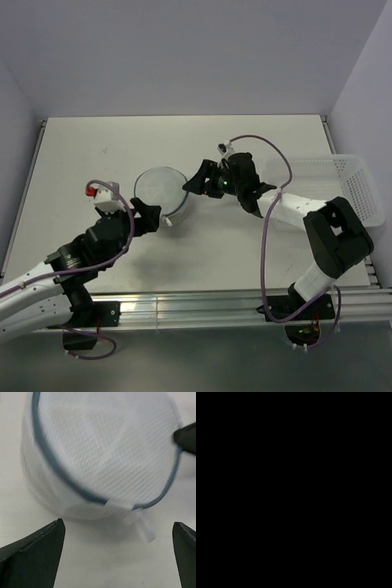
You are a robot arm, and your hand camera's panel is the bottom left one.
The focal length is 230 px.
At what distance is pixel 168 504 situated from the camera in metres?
0.356

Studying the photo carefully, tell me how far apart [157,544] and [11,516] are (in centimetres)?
20.2

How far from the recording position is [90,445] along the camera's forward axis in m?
0.183

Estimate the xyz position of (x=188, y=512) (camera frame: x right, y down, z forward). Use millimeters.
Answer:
(153, 38, 365)

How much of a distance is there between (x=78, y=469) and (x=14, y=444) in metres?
0.169

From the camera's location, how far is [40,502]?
294mm

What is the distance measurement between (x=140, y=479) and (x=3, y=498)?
0.568 ft

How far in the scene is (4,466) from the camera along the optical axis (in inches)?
11.64

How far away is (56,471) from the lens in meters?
0.175

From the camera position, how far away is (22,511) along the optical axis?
28.4 centimetres

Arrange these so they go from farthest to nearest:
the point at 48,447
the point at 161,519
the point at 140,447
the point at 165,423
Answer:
the point at 161,519 → the point at 165,423 → the point at 140,447 → the point at 48,447

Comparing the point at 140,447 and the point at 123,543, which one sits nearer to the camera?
the point at 140,447

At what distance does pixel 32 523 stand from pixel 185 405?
374 mm

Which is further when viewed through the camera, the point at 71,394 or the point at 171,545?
the point at 171,545

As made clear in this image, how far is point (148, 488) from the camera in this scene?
0.198 m

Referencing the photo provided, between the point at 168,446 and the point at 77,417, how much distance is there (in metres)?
0.096

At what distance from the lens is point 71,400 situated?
0.186 metres

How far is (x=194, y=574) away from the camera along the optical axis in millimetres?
96

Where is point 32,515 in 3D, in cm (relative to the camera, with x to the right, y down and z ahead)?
(-8.0, 3.2, 28.6)

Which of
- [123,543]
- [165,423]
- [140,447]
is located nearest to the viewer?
[140,447]

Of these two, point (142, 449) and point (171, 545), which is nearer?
point (142, 449)

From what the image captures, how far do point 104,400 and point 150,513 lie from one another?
0.643ft

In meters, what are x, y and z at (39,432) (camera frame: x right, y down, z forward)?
(-0.042, -0.042, 0.173)
